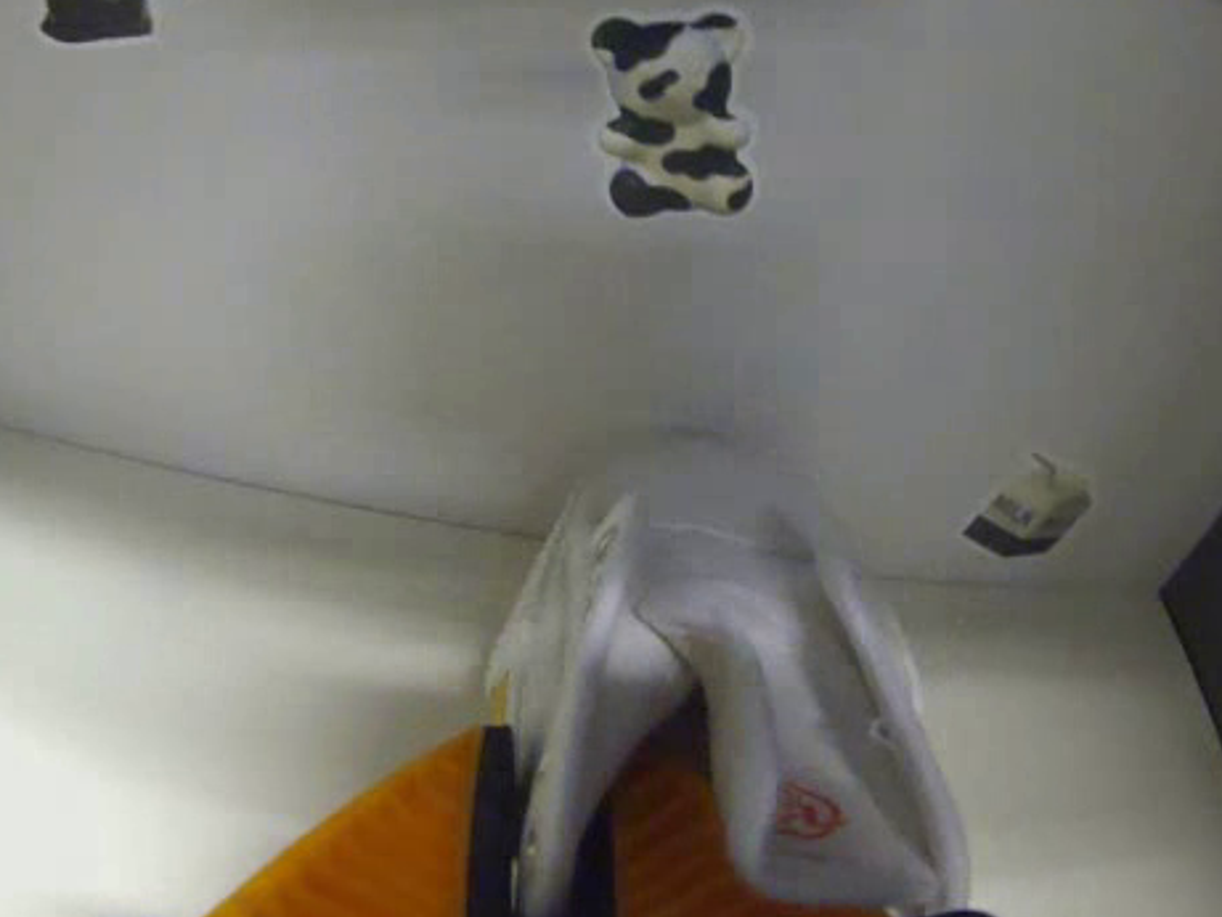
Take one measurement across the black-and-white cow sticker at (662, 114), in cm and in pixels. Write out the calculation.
Actual span ≈ 2.6 cm
Opposite edges: (613, 116), (740, 111)
Span in the image = √((740 - 613)² + (116 - 111)²) = 127 px
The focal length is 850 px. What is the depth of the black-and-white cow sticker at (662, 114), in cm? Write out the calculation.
Distance from the camera = focal length · actual span / span in the image = 850 · 2.6 / 127 = 17.4 cm
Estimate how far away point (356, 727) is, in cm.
18.5
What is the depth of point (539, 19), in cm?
16.0
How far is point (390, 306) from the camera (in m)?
0.206
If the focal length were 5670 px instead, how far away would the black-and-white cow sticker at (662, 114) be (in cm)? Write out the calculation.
Distance from the camera = focal length · actual span / span in the image = 5670 · 2.6 / 127 = 116.1 cm
